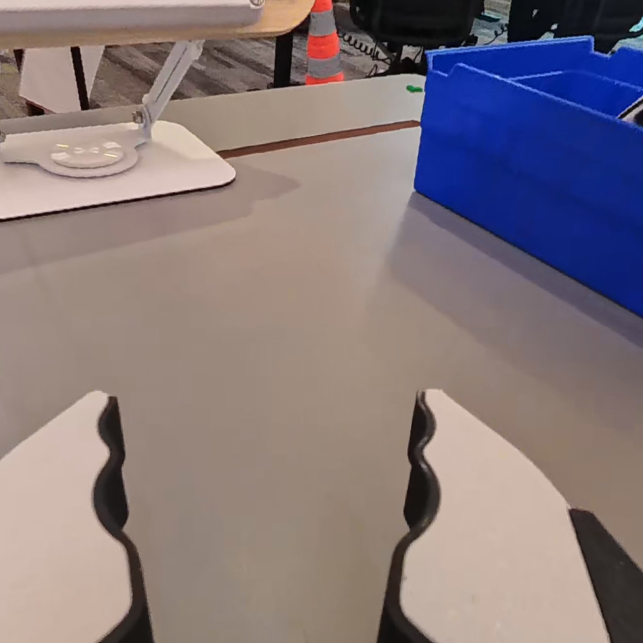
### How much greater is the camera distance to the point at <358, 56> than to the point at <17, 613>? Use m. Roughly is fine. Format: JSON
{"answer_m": 3.98}

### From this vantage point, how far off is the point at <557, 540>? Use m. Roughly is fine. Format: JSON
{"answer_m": 0.08}

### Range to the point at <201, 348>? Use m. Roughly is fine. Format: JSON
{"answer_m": 0.31}

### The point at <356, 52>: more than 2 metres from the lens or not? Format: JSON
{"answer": true}

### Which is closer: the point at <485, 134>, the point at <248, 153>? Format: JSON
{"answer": "point at <485, 134>"}

